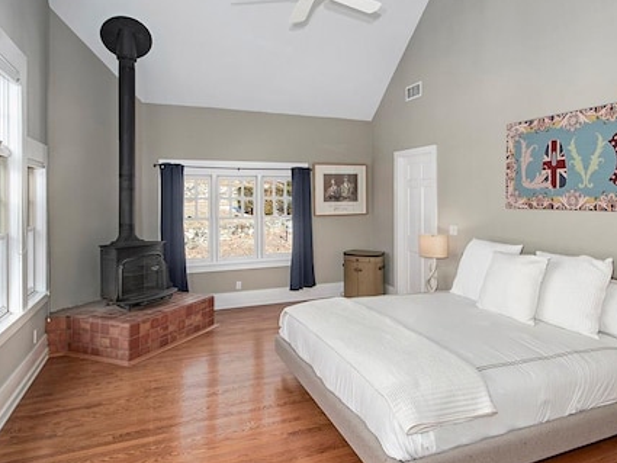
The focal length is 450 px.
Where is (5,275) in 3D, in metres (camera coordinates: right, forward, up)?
(-2.23, 3.45, -0.32)

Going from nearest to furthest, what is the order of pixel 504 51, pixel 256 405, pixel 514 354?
pixel 514 354, pixel 256 405, pixel 504 51

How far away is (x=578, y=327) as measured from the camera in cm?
289

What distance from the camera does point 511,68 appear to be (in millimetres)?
4002

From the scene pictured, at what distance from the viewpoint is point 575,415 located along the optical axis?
240cm

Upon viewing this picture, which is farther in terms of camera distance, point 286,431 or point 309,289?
point 309,289

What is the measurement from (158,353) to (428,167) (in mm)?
3631

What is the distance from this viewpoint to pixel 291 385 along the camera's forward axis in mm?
3556

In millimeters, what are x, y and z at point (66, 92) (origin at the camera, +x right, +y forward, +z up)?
(-2431, 4614, 1410)

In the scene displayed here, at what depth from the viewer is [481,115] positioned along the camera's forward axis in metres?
4.41

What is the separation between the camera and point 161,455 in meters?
2.64

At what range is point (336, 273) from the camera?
6650 mm

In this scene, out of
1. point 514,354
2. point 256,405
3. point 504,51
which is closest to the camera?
point 514,354

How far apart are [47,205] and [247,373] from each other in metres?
2.48

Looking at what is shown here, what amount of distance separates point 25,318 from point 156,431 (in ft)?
5.14

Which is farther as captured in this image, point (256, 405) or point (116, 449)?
point (256, 405)

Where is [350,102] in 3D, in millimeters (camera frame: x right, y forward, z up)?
(614, 6282, 1848)

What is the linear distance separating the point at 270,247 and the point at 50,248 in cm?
273

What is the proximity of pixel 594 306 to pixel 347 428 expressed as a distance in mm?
1841

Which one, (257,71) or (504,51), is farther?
(257,71)

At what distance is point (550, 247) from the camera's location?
3.70 m

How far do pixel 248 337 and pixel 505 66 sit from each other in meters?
3.74

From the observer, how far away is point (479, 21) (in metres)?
4.36
